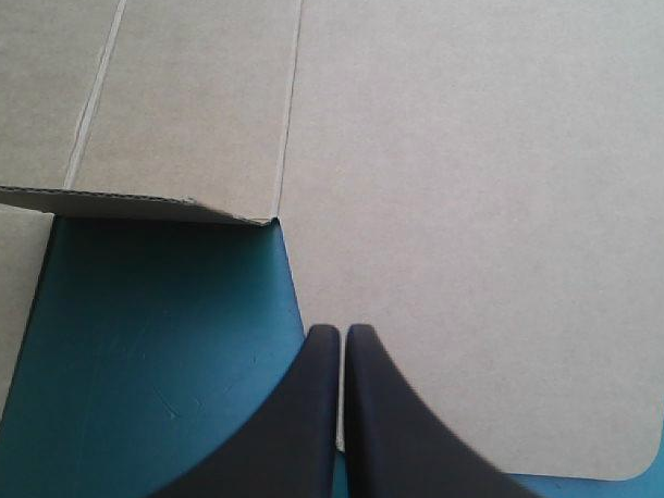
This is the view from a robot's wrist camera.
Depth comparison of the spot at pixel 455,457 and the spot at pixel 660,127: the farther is the spot at pixel 660,127.
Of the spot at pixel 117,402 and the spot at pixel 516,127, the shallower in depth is the spot at pixel 117,402.
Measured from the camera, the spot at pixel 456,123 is 26 centimetres away.
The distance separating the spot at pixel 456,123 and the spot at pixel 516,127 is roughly 3 centimetres.
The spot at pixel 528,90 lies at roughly 26 centimetres from the camera.
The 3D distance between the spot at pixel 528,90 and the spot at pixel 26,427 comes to 26 centimetres.
